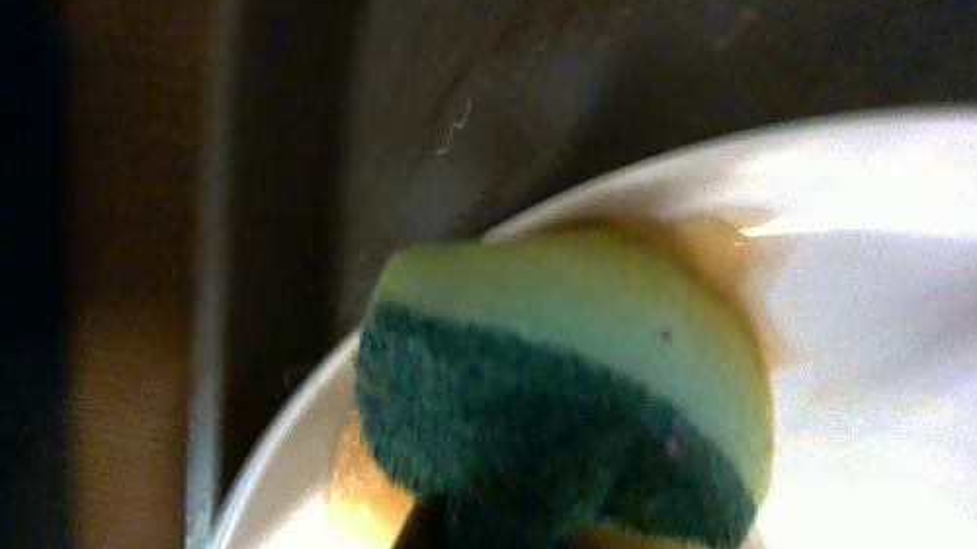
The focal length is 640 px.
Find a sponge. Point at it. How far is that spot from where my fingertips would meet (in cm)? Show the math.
Where the fingertips would meet: at (480, 502), depth ~ 9.5 cm
Sponge: at (565, 395), depth ~ 7.4 cm
Ahead = object depth - fingertip depth = 7.4 - 9.5 = -2.1 cm
Right of the fingertips ~ 1.0 cm
Down from the fingertips ~ -2.0 cm
Straight-line distance = sqrt(ahead**2 + right**2 + down**2) = sqrt((-2.1)**2 + 1.0**2 + (-2.0)**2) = 3.1 cm
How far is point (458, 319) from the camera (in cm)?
7.5
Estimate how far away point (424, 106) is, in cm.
9.6
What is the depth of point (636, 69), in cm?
9.0
